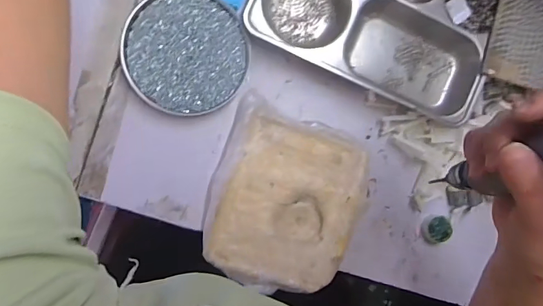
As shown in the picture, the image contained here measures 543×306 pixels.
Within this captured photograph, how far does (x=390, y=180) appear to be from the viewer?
0.492m

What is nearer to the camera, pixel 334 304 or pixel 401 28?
pixel 401 28

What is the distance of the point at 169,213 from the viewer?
463mm

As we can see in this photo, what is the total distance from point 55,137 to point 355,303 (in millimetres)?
1207

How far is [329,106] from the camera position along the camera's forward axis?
19.07 inches

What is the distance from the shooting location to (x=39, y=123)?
17.4 cm

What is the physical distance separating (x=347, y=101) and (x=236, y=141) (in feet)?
0.477

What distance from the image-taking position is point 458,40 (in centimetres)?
48.1

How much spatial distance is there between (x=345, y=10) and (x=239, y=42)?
0.127 meters

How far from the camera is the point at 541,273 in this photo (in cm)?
26.6

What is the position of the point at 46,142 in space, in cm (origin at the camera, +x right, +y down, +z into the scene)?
(-9.7, -0.5, 17.4)

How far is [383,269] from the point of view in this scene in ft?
1.611

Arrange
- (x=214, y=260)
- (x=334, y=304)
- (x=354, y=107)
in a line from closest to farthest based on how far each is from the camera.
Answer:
1. (x=214, y=260)
2. (x=354, y=107)
3. (x=334, y=304)

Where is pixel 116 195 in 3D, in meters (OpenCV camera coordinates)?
(-0.176, 0.049, 0.454)

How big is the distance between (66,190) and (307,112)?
34.3cm

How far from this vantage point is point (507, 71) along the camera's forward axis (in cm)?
46.1

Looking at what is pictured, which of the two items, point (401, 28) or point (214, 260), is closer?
point (214, 260)

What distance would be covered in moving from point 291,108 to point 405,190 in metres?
0.174

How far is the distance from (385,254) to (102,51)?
408 millimetres

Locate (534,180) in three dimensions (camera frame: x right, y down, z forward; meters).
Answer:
(0.147, 0.015, 0.220)

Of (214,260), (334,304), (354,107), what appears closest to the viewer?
(214,260)

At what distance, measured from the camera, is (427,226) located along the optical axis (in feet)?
1.616
